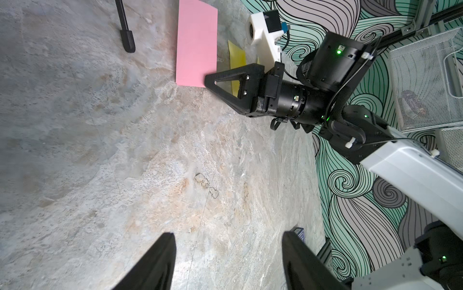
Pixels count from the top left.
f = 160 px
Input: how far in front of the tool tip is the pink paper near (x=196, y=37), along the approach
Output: 246 mm
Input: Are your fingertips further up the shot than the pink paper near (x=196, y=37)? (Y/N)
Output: N
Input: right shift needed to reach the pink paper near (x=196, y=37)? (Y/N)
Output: N
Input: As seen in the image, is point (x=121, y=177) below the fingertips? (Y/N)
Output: N
